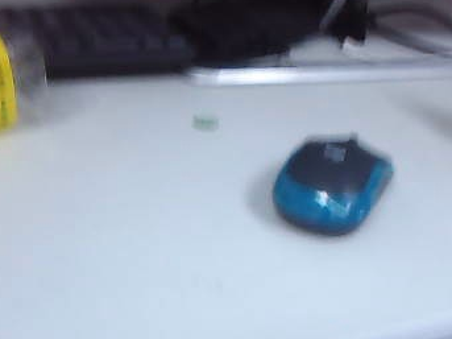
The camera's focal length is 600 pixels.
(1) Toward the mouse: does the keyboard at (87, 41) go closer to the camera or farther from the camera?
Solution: Closer
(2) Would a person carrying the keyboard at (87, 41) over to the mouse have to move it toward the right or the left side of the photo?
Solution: Right
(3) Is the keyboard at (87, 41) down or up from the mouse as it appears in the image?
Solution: Up
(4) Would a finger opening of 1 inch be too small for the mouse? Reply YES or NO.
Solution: YES
